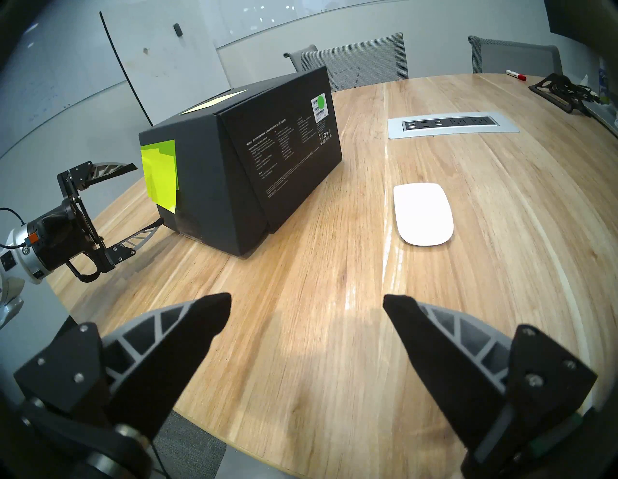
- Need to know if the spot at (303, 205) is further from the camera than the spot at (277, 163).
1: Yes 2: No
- 1
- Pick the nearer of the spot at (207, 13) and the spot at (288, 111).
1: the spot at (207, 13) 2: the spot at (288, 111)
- 2
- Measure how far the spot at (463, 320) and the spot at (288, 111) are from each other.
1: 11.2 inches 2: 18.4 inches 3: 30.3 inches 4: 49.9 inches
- 1
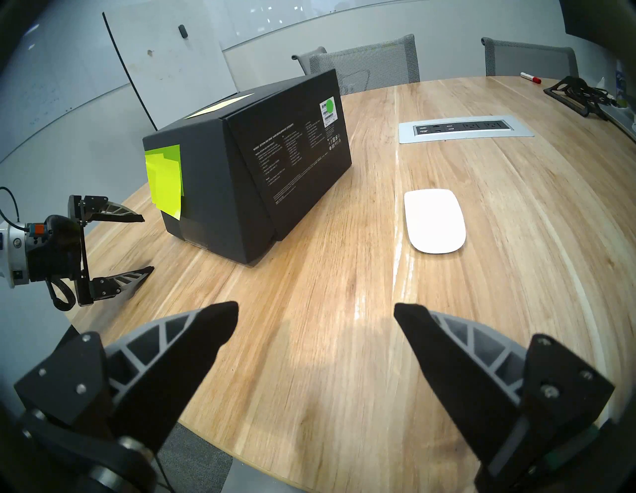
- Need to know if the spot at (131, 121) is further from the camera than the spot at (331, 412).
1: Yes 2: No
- 1
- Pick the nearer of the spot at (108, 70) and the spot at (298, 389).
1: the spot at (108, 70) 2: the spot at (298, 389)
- 2
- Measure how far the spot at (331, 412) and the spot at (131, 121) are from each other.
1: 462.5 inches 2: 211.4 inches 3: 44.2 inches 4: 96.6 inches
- 4
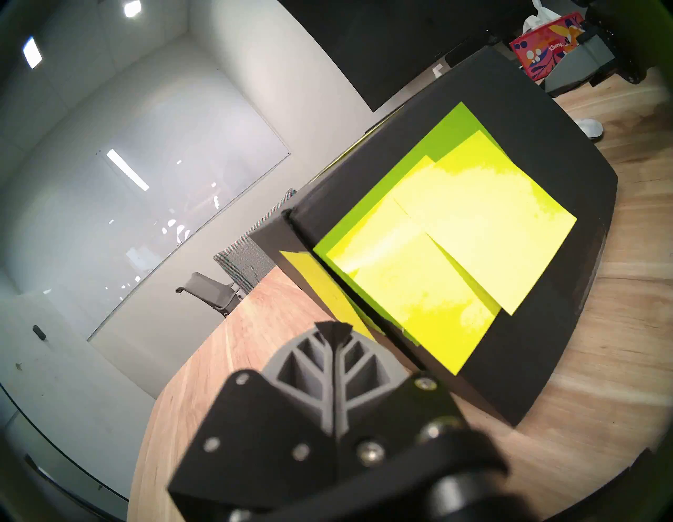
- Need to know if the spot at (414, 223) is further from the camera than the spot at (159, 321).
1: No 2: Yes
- 1
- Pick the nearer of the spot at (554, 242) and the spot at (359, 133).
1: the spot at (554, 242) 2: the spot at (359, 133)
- 1
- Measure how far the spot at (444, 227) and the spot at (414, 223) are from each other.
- 0.6 inches
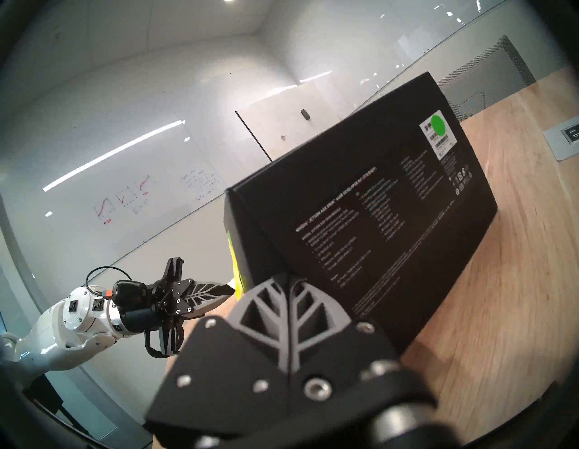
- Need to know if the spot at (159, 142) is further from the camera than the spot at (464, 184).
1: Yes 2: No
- 1
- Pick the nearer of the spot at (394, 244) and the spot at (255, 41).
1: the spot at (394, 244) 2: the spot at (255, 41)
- 1
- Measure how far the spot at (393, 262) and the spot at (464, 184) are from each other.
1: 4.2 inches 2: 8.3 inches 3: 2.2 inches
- 1
